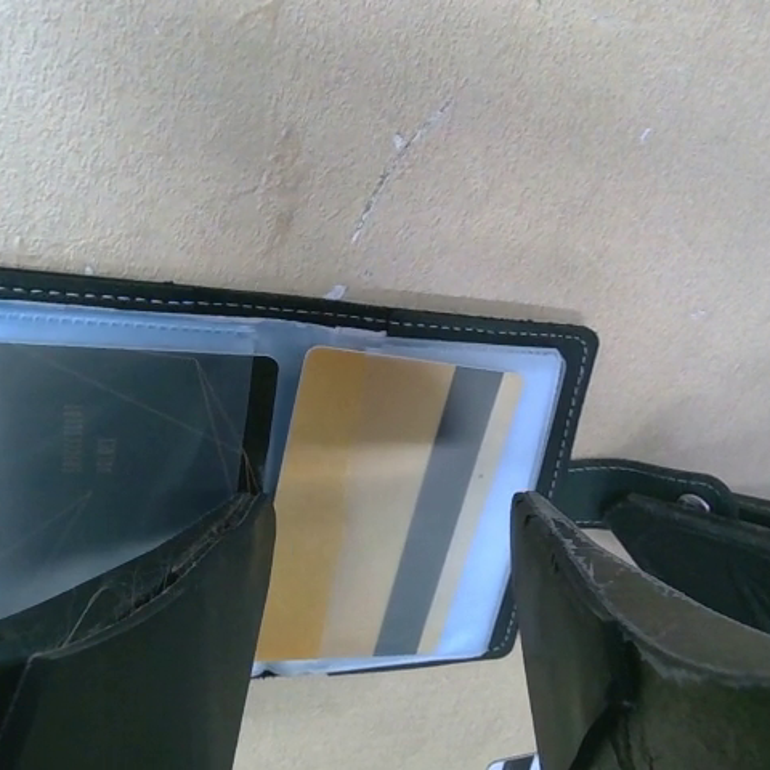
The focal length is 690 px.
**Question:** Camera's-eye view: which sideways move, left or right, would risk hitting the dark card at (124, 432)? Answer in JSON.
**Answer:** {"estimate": "left"}

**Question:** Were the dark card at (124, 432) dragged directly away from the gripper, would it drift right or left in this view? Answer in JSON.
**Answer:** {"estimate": "left"}

